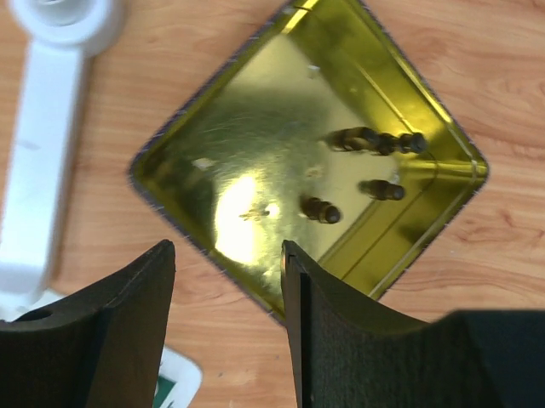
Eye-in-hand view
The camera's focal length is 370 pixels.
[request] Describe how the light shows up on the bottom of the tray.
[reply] As a bright, glaring reflection
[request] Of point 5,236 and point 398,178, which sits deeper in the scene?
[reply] Point 398,178.
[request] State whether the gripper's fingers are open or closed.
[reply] The gripper's fingers are open, with a gap between them.
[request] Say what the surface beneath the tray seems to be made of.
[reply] Wood, or a wood-look material
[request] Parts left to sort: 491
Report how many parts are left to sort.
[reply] There are 491 parts left to sort.
